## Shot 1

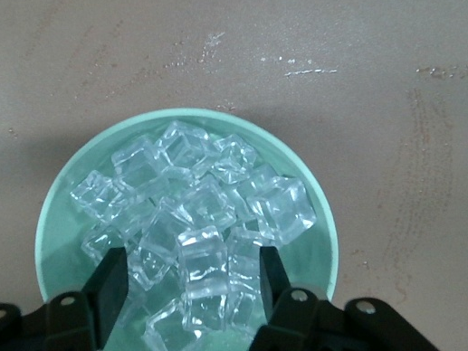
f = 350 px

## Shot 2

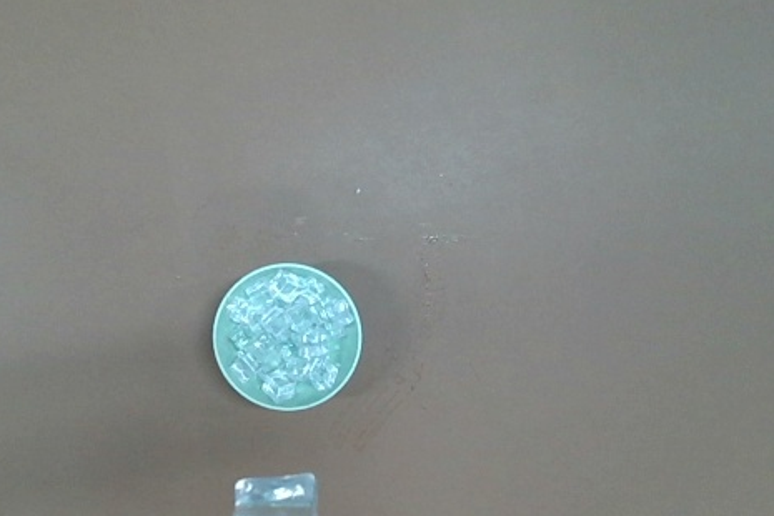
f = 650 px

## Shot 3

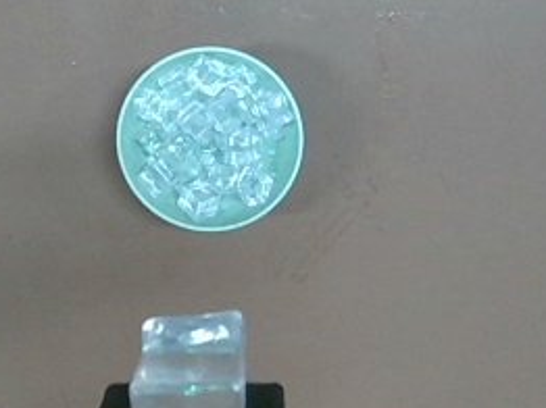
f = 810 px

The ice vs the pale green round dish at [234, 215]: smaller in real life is the ice.
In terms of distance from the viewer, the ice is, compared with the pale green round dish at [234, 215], closer.
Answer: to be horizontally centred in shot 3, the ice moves right.
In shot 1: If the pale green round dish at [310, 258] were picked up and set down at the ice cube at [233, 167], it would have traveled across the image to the left.
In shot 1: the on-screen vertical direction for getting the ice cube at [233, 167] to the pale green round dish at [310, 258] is down
